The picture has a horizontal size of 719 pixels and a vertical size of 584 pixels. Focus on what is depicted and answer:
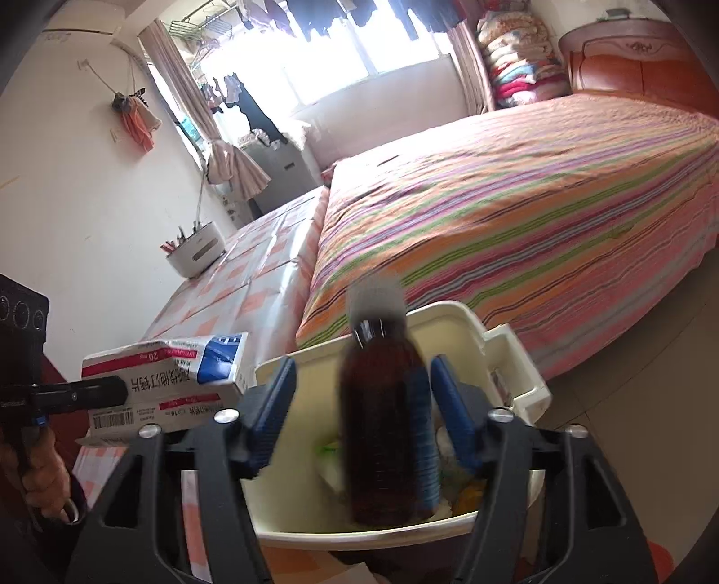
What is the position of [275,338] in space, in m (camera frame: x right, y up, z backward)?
(-0.105, -0.054, -0.321)

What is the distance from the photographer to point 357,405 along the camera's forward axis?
11.8cm

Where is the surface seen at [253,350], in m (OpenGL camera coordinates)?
(-0.127, -0.065, -0.302)

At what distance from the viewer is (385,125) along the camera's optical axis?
237.1cm

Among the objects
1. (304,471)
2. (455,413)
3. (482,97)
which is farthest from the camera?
(482,97)

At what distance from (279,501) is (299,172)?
2.275 metres

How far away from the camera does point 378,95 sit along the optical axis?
2196 mm

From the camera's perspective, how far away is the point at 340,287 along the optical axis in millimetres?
342

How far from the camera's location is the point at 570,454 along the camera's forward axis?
0.051 meters

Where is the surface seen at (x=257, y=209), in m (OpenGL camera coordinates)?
(-0.896, 0.735, -2.177)

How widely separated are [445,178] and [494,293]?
0.821 feet

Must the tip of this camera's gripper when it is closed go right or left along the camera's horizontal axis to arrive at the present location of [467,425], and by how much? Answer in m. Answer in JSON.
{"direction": "right", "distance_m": 0.031}

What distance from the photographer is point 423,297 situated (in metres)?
0.328

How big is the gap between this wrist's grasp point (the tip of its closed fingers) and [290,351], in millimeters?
225

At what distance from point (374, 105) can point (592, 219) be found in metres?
2.639

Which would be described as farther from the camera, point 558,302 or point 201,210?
point 201,210

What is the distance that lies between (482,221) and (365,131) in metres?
2.585

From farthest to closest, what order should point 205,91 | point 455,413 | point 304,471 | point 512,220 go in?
1. point 205,91
2. point 512,220
3. point 304,471
4. point 455,413

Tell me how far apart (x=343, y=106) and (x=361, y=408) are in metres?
2.855

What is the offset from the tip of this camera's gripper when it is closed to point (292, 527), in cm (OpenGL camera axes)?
(-6.3, -17.3, -4.8)

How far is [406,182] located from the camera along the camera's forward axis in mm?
535

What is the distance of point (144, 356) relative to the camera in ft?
0.399

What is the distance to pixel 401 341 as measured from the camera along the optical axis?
12.5cm

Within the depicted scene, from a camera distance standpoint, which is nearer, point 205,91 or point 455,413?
point 455,413

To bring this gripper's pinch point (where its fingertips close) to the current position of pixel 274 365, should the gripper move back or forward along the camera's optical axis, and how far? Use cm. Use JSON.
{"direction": "forward", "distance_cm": 12.2}

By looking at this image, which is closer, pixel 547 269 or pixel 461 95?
pixel 547 269

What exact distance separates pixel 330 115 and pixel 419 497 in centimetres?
288.0
